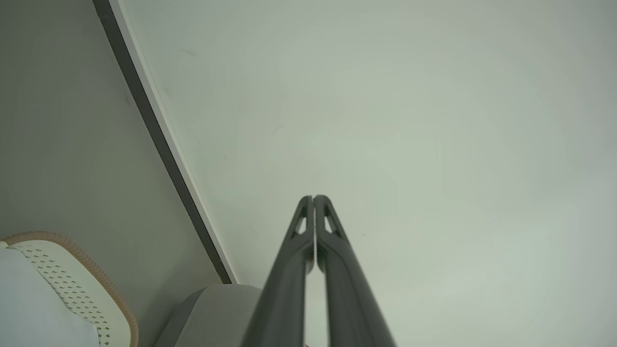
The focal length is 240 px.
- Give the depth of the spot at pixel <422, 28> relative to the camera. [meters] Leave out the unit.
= 0.495
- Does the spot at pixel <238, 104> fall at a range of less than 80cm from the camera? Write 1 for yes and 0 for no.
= 1
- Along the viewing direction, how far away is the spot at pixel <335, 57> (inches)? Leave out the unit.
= 21.1
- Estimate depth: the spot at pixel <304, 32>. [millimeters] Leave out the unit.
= 511
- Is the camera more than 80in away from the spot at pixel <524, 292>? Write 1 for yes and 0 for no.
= 0
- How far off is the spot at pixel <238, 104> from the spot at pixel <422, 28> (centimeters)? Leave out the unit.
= 46.1
